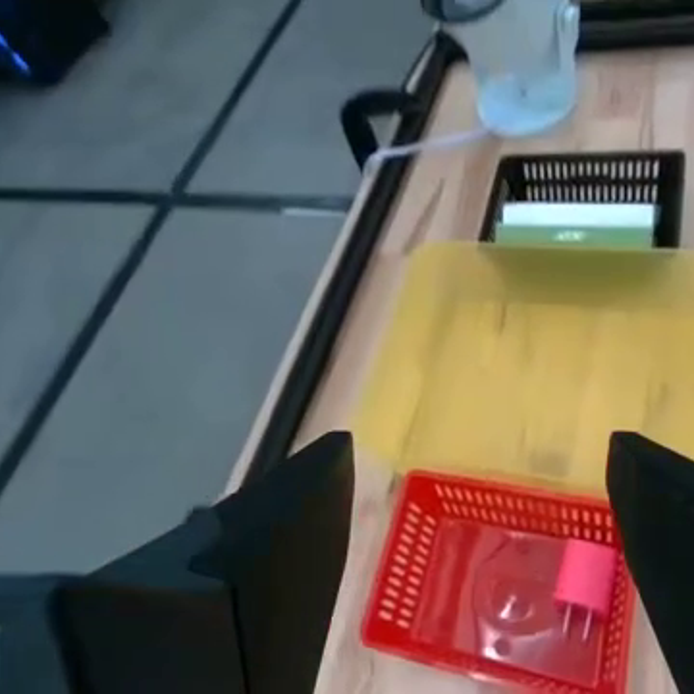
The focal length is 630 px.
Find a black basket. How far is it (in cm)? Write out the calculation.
Position in the image: (606, 176)
Endpoints: (492, 192), (680, 199)
Span in the image = √((680 − 492)² + (199 − 192)²) = 188 px
Actual span ≈ 15.7 cm
Depth = focal length × actual span / span in the image = 630 × 15.7 / 188 = 52.6 cm
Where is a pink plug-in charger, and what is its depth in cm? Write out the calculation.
Position in the image: (588, 560)
Endpoints: (556, 584), (610, 596)
Span in the image = √((610 − 556)² + (596 − 584)²) = 55 px
Actual span ≈ 3.3 cm
Depth = focal length × actual span / span in the image = 630 × 3.3 / 55 = 37.8 cm
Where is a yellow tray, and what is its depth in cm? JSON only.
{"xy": [560, 346], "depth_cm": 50.9}
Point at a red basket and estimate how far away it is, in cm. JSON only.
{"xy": [465, 615], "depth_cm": 41.4}
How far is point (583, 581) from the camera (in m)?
0.377
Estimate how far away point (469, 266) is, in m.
0.527
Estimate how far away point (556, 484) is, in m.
0.445
